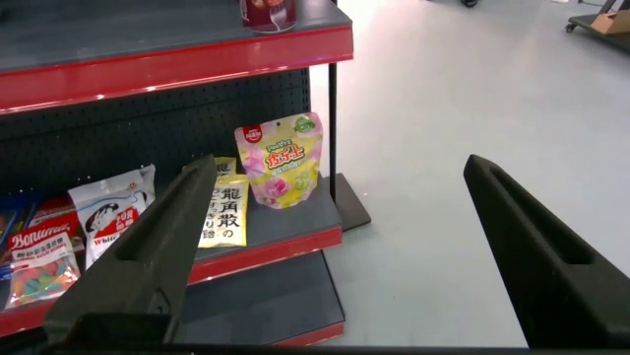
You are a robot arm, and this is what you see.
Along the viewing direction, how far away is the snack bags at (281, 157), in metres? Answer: 0.657 metres
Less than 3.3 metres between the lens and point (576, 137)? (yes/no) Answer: yes
